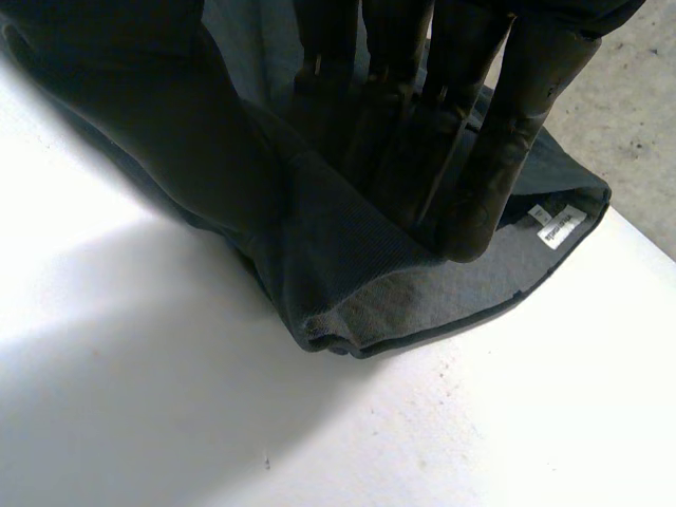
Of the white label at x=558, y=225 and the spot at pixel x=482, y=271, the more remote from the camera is the white label at x=558, y=225.
